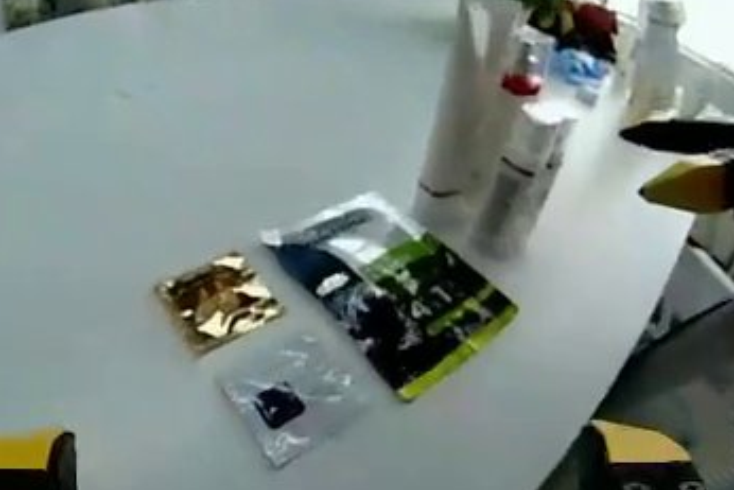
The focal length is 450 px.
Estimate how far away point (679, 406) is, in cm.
20.7
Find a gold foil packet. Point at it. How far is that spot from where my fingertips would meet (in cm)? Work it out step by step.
Where the fingertips would meet: at (303, 416), depth ≈ 12.4 cm
Gold foil packet: at (217, 300), depth ≈ 27.9 cm
Ahead = object depth − fingertip depth = 27.9 − 12.4 = 15.5 cm
Right of the fingertips ≈ -5.7 cm
Down from the fingertips ≈ -1.4 cm
Straight-line distance = √(ahead² + right² + down²) = √(15.5² + (-5.7)² + (-1.4)²) = 16.6 cm
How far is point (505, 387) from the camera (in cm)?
24.6
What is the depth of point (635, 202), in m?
0.441
